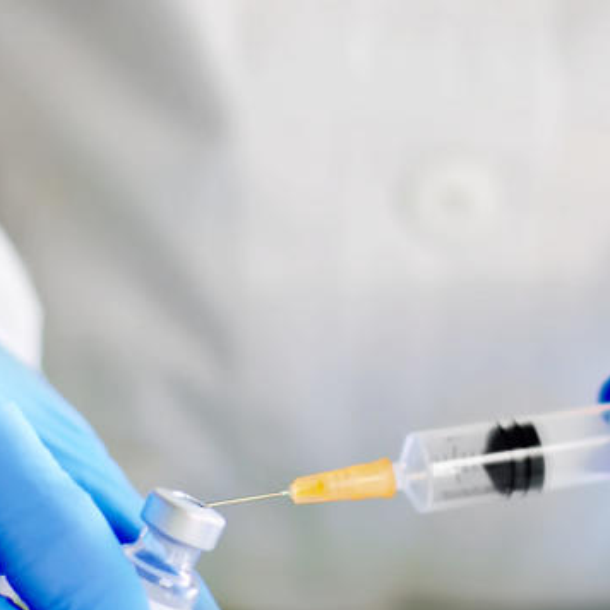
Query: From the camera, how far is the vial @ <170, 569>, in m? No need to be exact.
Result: Around 0.32 m.
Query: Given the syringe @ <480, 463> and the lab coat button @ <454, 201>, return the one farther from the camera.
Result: Farther: the lab coat button
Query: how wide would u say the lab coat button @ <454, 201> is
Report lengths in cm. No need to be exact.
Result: Roughly 2 cm.
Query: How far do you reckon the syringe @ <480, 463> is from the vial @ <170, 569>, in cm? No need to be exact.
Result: 6 cm
